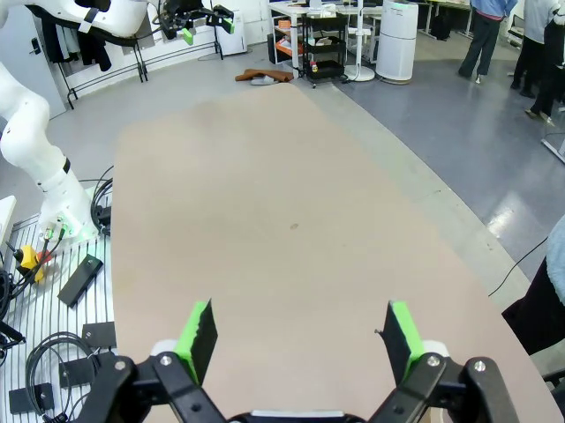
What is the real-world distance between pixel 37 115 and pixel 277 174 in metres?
0.600

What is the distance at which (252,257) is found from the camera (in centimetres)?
53.3

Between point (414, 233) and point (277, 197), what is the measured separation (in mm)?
273

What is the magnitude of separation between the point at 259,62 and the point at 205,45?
0.918 m

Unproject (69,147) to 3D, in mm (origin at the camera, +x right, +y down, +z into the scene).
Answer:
(-2094, -701, 2530)

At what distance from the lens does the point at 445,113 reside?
2.531 metres

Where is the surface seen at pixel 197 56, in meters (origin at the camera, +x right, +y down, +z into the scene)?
(-1.162, -2.193, 3.757)

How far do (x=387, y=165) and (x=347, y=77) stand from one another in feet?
4.467

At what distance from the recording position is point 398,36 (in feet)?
8.283

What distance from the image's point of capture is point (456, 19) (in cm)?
415.0

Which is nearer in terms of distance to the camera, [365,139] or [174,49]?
[365,139]

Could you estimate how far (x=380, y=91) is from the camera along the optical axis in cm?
280.8

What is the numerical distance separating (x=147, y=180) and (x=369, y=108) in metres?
2.337

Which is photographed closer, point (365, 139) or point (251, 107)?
point (251, 107)

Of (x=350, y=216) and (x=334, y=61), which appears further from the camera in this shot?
(x=334, y=61)

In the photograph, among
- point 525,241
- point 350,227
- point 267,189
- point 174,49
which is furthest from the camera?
point 174,49

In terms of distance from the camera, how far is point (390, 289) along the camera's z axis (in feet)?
1.563

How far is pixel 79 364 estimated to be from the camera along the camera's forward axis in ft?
1.720

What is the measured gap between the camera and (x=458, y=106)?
8.654 ft

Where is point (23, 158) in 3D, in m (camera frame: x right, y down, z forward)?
(-0.593, -0.139, 0.534)

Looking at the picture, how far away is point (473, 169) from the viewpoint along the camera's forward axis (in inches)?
78.82

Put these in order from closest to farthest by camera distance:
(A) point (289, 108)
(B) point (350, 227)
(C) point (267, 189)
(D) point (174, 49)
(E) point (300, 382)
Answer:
(E) point (300, 382)
(B) point (350, 227)
(C) point (267, 189)
(A) point (289, 108)
(D) point (174, 49)

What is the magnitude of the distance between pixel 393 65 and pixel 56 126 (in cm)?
378.6
